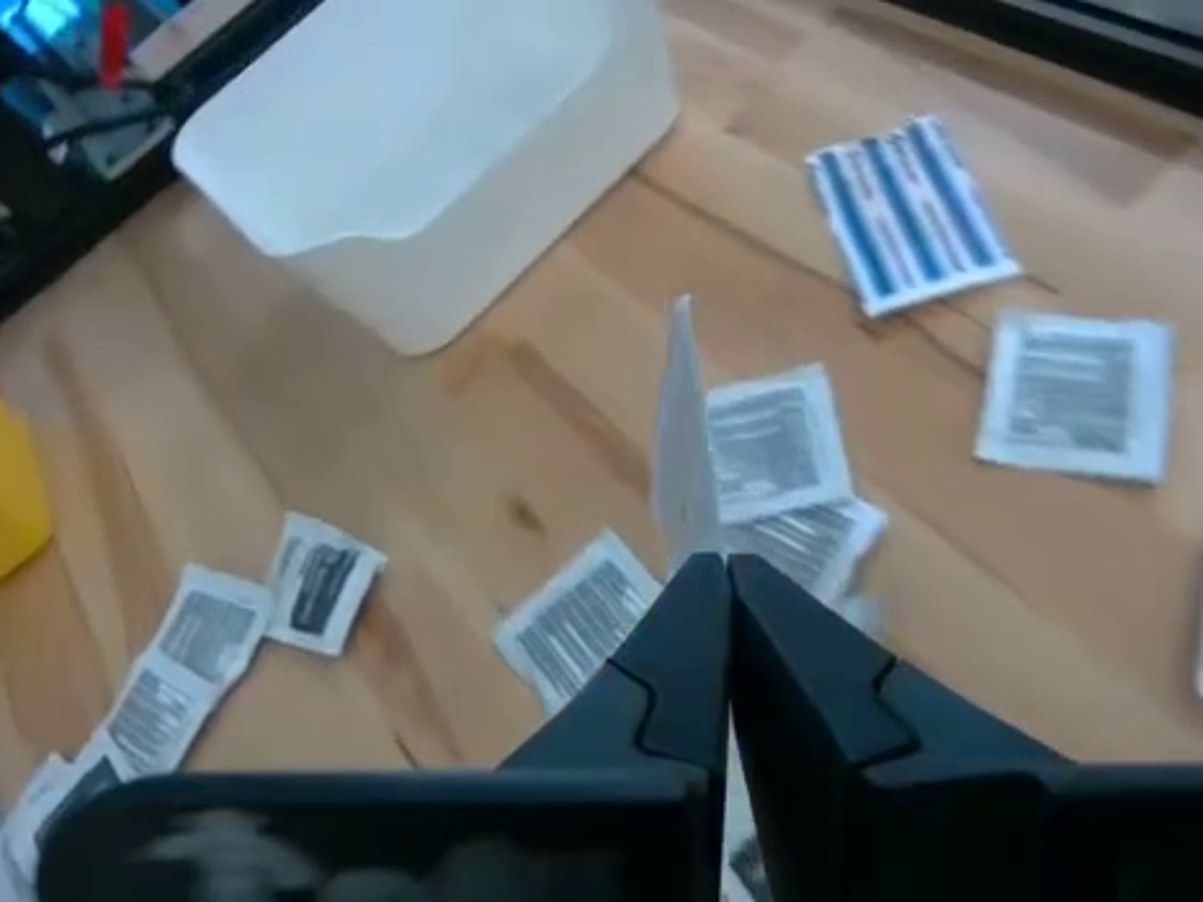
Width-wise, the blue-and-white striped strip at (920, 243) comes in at 53 millimetres.
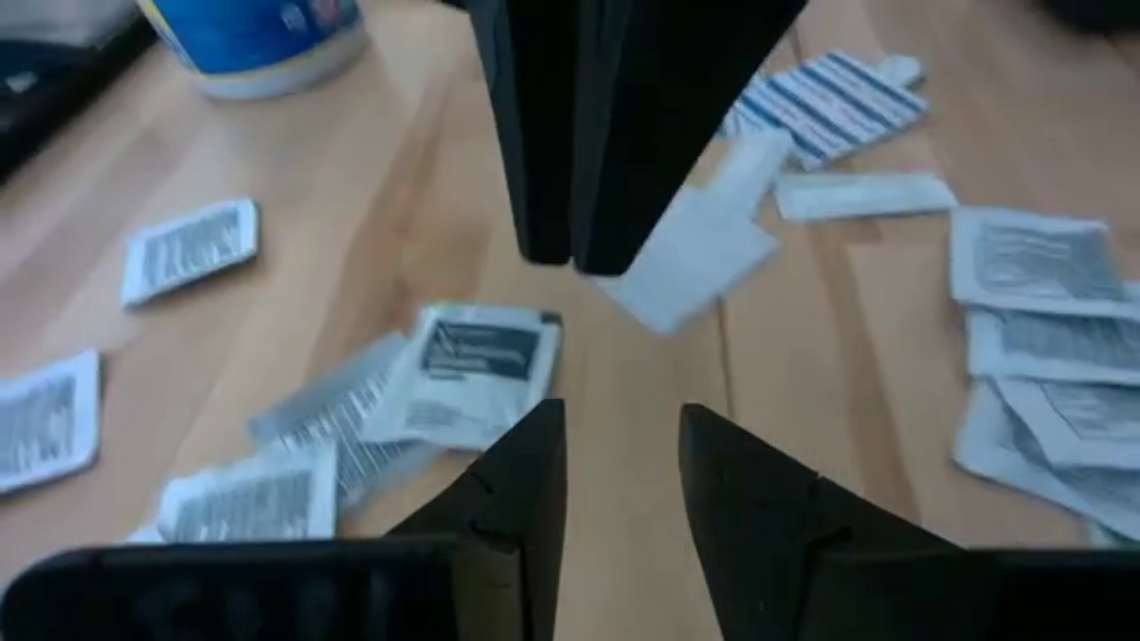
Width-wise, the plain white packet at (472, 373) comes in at 52 millimetres.
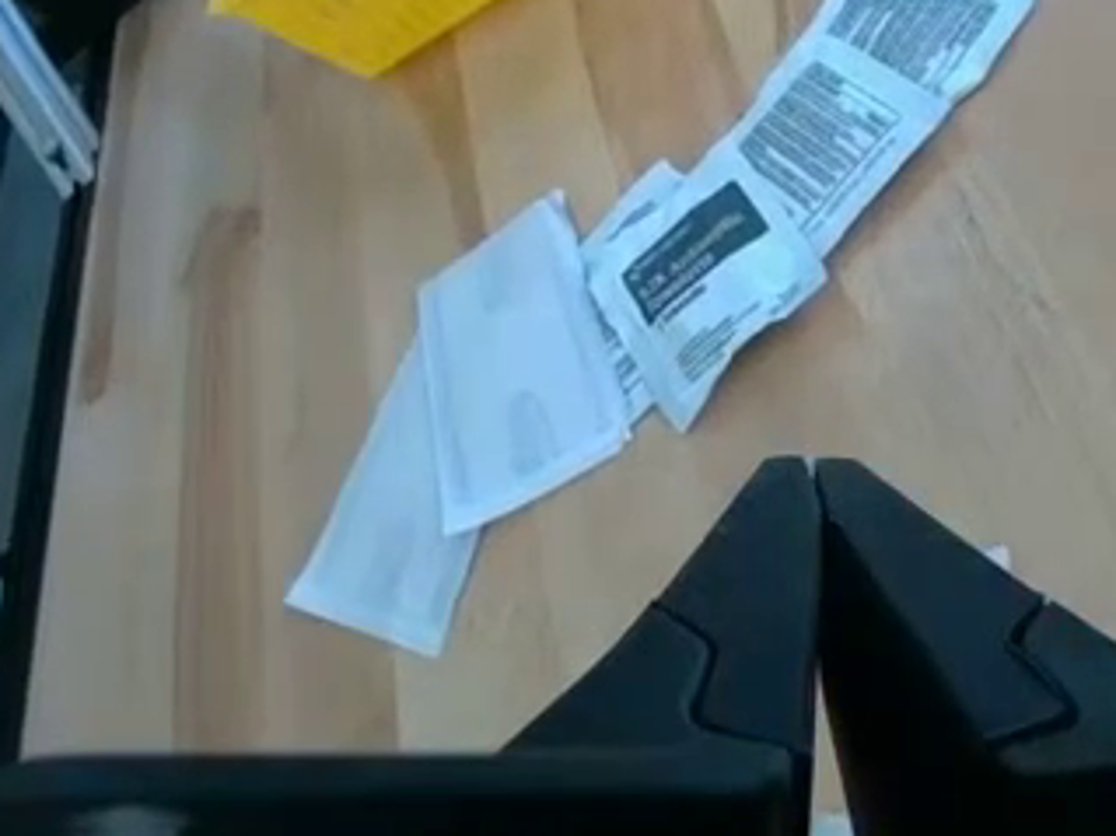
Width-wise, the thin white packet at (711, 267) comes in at 48 millimetres.
